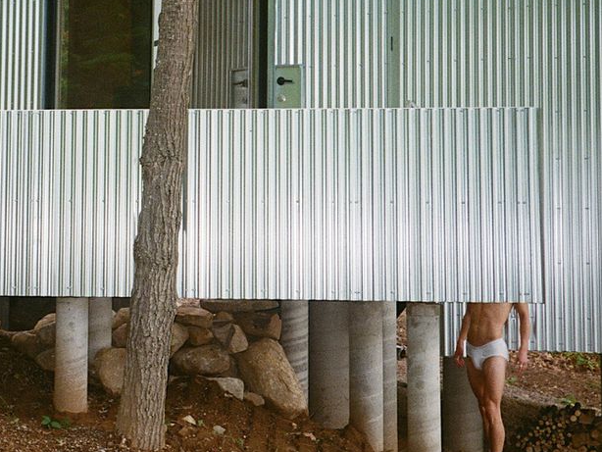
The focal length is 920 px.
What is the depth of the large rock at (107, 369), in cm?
682.8
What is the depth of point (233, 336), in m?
7.613
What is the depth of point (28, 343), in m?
7.297
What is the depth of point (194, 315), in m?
7.672
